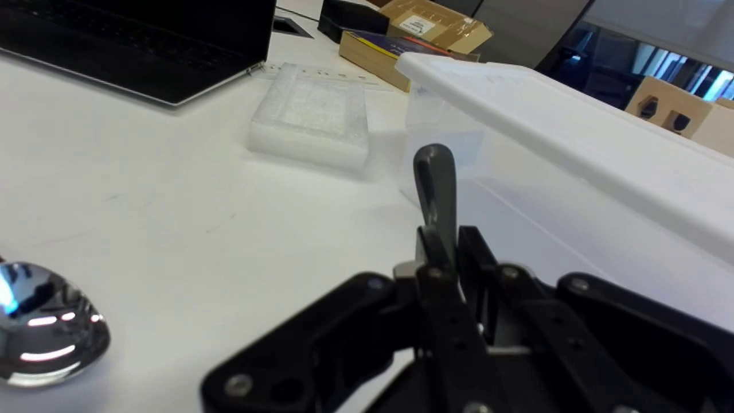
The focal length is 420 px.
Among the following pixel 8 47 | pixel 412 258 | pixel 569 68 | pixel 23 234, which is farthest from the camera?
pixel 569 68

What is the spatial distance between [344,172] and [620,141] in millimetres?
239

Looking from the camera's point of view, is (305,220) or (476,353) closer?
(476,353)

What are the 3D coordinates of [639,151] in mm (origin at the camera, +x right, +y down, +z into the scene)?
(199, -41, 311)

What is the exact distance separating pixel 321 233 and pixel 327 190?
6.7 centimetres

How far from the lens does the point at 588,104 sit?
418mm

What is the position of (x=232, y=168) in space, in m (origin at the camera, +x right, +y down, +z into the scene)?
(-0.120, -0.034, 0.369)

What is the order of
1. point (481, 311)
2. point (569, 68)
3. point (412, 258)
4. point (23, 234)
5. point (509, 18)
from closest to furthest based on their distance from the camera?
point (481, 311)
point (23, 234)
point (412, 258)
point (509, 18)
point (569, 68)

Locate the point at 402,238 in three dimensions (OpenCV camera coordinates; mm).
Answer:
(27, 26, 351)

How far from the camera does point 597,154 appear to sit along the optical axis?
267mm

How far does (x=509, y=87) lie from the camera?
399mm

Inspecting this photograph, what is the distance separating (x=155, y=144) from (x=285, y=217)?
140 mm

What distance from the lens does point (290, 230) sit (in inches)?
12.53

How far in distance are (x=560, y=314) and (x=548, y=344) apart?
0.013m

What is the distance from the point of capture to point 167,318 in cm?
22.6

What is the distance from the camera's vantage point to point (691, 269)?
231 millimetres

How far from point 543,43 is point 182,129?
118.4 cm

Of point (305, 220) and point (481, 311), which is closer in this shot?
point (481, 311)

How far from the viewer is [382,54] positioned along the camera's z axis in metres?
0.761

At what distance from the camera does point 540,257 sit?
1.029 ft

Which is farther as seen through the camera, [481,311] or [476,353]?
[481,311]

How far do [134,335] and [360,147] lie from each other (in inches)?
10.39

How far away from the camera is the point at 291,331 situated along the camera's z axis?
100 mm
